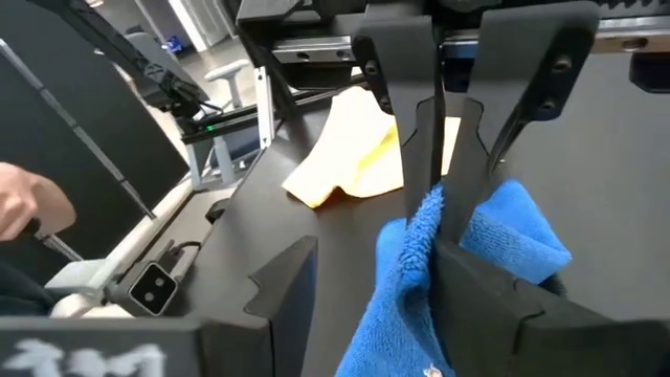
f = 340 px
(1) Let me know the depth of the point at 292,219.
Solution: 40 centimeters.
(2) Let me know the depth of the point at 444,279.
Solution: 9 centimeters.
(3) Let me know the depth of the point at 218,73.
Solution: 178 centimeters.
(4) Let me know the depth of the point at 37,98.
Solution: 192 centimeters.
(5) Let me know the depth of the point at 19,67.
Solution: 184 centimeters.
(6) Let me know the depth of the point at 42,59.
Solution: 196 centimeters.
